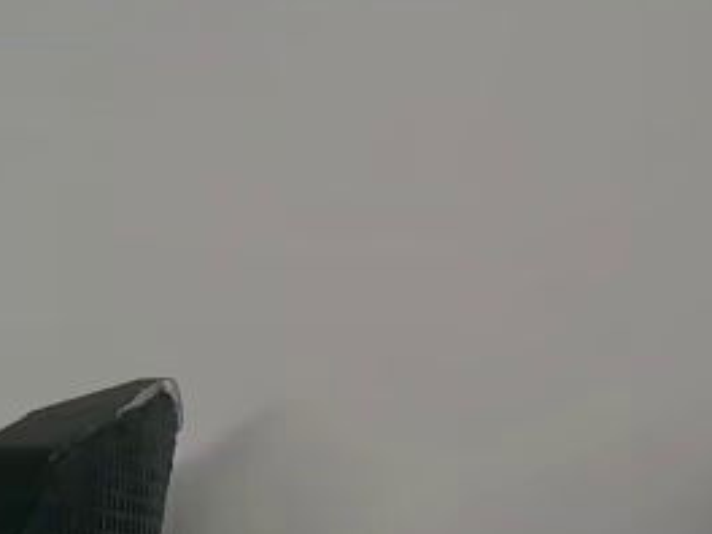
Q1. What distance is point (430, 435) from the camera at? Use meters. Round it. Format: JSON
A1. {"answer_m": 0.11}

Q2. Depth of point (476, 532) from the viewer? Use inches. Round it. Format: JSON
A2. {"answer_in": 4}

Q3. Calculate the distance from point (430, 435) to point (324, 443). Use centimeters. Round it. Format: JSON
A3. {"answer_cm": 1}

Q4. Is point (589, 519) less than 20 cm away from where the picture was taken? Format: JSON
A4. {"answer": true}

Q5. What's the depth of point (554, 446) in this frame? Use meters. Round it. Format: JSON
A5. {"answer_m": 0.11}

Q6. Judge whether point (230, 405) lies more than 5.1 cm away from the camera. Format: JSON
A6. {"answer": true}

